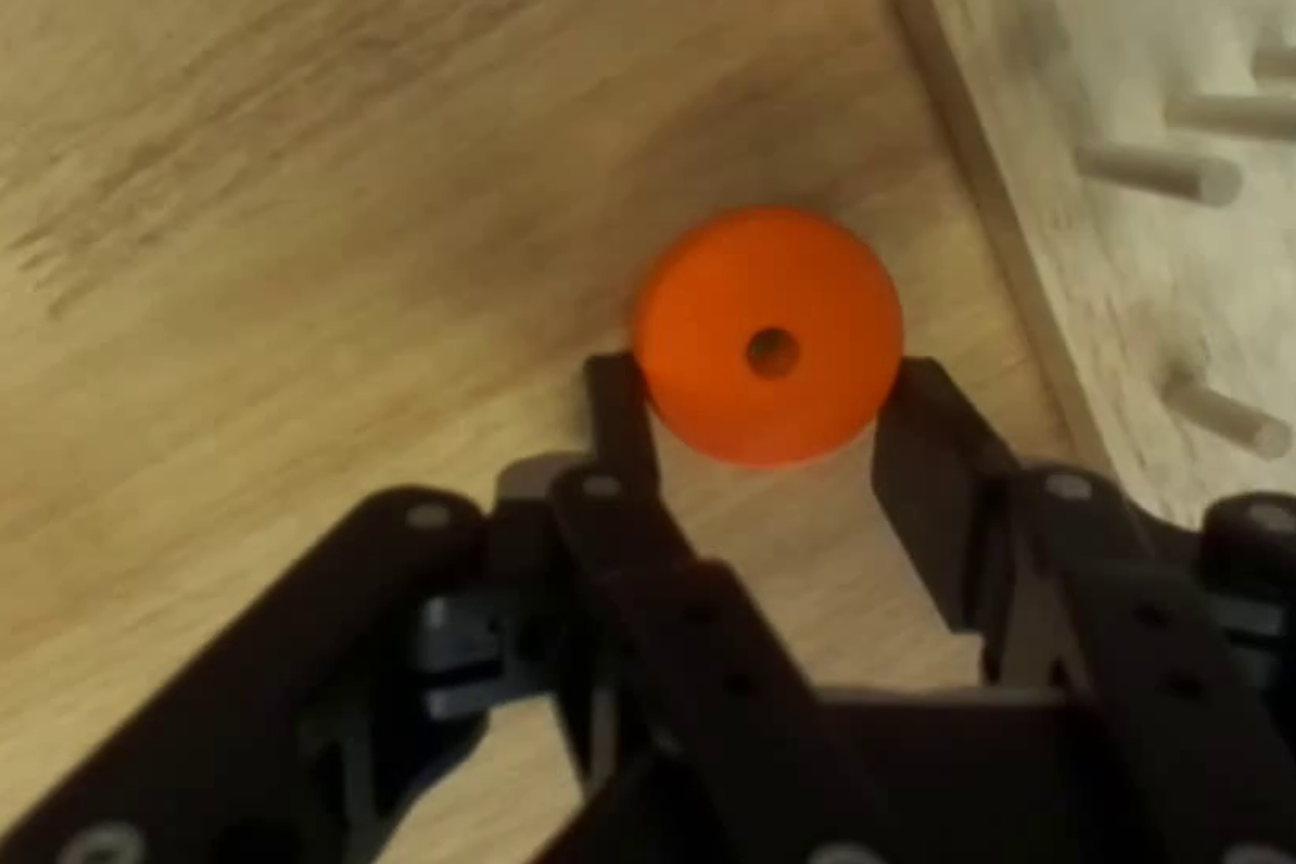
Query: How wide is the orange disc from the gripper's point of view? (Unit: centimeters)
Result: 3.6 cm
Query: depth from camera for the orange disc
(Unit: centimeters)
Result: 16.3 cm
